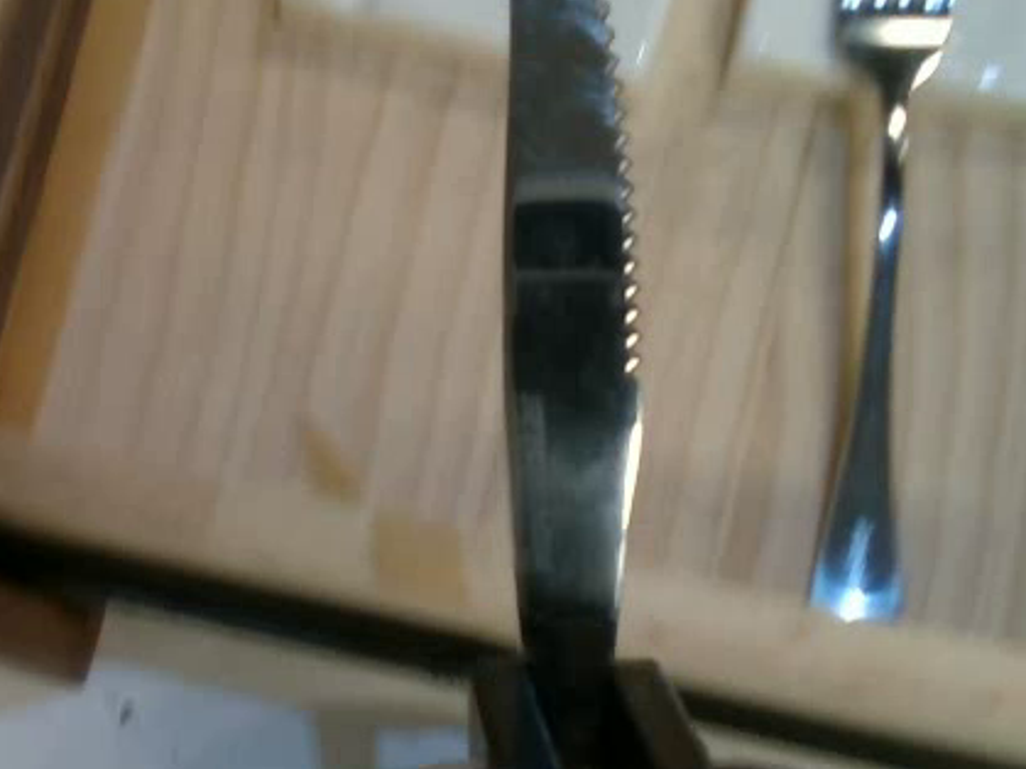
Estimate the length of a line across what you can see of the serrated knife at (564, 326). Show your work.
Actual size ~ 1.4 cm
Endpoints: (505, 326), (635, 326)
Size in pixels = 635 - 505 = 130 px
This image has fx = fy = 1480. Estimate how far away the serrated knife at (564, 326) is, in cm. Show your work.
Distance = focal length * actual size / size in pixels = 1480 * 1.4 / 130 = 15.9 cm
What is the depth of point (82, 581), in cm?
34.0
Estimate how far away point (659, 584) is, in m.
0.287
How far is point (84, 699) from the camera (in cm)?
41.5
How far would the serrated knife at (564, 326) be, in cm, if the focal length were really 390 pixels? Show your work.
Distance = focal length * actual size / size in pixels = 390 * 1.4 / 130 = 4.2 cm
